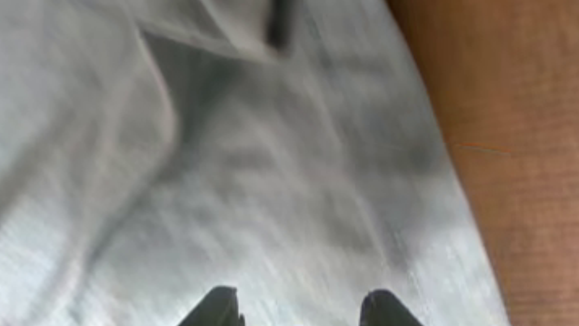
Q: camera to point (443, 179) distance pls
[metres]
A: The camera is 0.112 m from point (443, 179).
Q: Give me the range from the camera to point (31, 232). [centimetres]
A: That's 16.4 cm.
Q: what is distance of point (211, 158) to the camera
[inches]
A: About 5.2 in from the camera.
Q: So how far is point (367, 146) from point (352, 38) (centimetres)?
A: Straight line: 2.4 cm.
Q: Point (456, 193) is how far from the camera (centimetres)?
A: Roughly 11.2 cm.
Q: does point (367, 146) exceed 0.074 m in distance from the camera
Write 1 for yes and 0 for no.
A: 1
